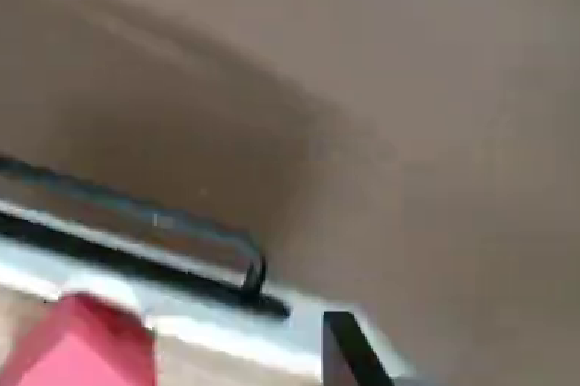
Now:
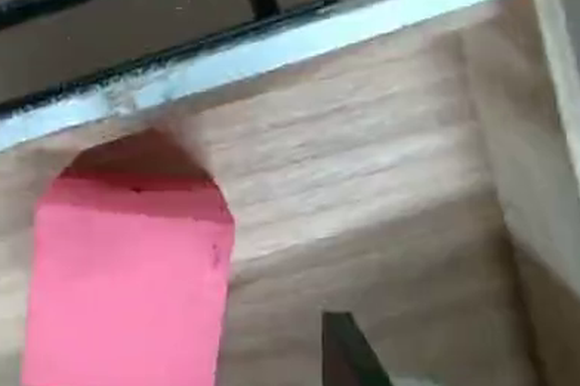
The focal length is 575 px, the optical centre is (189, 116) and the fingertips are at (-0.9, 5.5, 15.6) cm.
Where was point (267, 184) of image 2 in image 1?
[181, 365]
